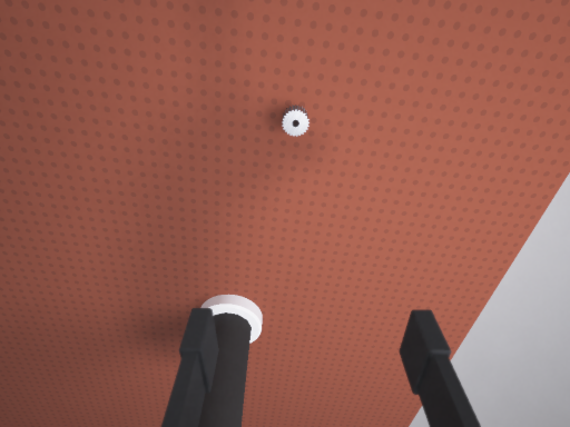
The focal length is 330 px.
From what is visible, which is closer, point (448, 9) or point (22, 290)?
point (448, 9)

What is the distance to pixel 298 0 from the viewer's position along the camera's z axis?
26.9cm

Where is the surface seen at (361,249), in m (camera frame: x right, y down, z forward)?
(0.094, 0.044, 0.404)

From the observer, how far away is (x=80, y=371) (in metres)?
0.55

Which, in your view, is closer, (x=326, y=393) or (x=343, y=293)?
(x=343, y=293)

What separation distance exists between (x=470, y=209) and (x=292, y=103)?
233 mm

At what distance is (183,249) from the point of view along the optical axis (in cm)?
40.8

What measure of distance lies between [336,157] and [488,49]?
159mm

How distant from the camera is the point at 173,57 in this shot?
292 mm

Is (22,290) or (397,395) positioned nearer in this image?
(22,290)

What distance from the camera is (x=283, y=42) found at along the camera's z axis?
0.935 feet

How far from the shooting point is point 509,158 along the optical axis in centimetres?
33.8

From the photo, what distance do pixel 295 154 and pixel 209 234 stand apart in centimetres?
14.4

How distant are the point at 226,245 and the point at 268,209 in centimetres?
7.4

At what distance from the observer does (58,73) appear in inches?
11.85

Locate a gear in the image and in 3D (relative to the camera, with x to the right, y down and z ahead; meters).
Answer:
[295,115], at (0.010, -0.089, 0.299)

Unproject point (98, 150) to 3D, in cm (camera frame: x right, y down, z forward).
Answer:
(-19.3, -6.5, 34.0)

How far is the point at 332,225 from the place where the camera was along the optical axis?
38.5 cm
